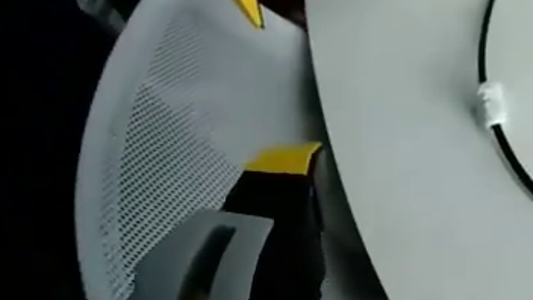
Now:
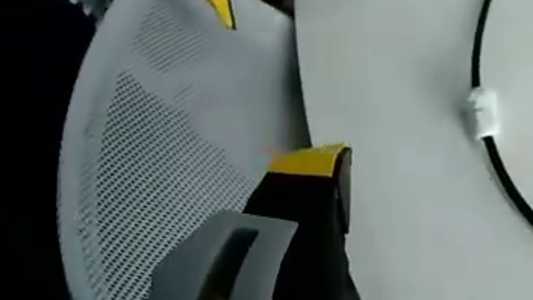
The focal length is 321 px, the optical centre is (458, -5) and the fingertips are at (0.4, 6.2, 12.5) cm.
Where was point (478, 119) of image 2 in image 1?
[486, 109]
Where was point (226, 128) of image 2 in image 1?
[245, 133]
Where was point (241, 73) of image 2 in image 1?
[257, 84]
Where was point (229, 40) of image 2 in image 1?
[244, 53]
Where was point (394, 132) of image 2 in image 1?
[408, 127]
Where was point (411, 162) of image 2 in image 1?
[425, 153]
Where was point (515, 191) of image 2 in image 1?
[525, 174]
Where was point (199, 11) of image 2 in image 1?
[219, 21]
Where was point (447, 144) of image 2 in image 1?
[458, 135]
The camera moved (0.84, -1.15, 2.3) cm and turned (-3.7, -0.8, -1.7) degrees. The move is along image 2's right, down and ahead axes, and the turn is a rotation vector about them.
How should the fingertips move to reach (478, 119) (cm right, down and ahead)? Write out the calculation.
In image 1: (486, 109)
Lens distortion: small
With the camera's turn undone = (486, 109) rotated by (3.7, 0.8, 1.7) degrees = (487, 87)
Parallax in y = 87 − 119 = -32 px
Pixels from centre = 87 − (-5) = 92 px
Depth = (focal length × move down − pixels from centre × move ahead) ÷ parallax = (321 × (-1.15) − 92 × 2.3) ÷ (-32) = (-369.15 − 211.6) ÷ (-32) = -580.75 ÷ (-32) = 18.1 cm
Right of the camera ≈ 1.2 cm
Down from the camera ≈ 7.4 cm
Offset = (right, down, depth) − fingertips = (1.2, 7.4, 18.1) − (0.4, 6.2, 12.5) = (0.8, 1.2, 5.6) cm
If I closed now, would that point be between the fingertips? no
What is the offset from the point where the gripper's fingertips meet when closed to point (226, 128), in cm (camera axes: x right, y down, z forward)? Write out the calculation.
In image 1: (245, 133)
Lens distortion: too large to triangulate
Depth ≈ 18.3 cm
Right of the camera ≈ -17.8 cm
Down from the camera ≈ 10.1 cm
Offset = (right, down, depth) − fingertips = (-17.8, 10.1, 18.3) − (0.4, 6.2, 12.5) = (-18.2, 3.9, 5.8) cm
If I closed now, would that point be between the fingertips? no
